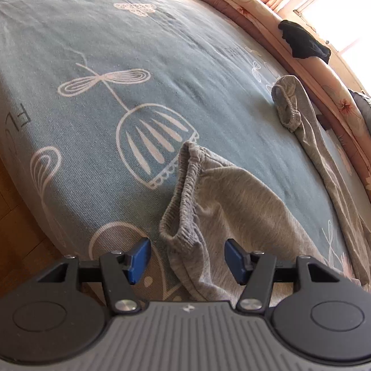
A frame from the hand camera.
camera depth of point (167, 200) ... 7.5 inches.
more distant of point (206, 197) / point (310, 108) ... Point (310, 108).
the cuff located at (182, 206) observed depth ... 6.2 inches.
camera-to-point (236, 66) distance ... 16.9 inches.
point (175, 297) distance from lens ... 6.0 inches.
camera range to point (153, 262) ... 6.2 inches.
